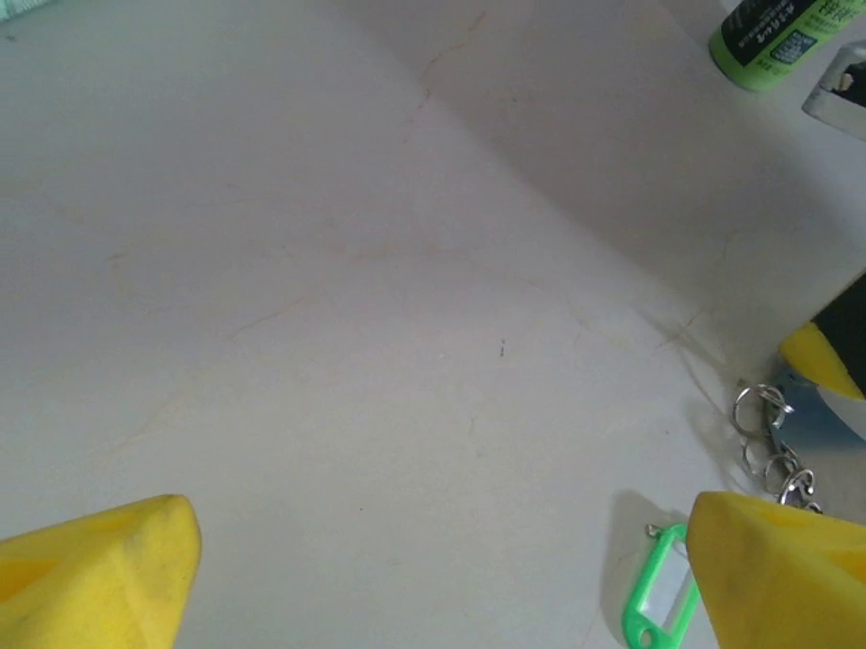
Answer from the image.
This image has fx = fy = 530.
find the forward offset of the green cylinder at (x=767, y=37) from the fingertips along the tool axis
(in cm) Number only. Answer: 26.0
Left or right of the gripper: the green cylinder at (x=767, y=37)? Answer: right
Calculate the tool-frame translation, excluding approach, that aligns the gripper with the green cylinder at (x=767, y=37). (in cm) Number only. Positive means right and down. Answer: (17.9, -8.9)
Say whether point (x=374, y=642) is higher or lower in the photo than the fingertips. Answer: lower
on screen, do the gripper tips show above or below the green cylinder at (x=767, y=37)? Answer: below
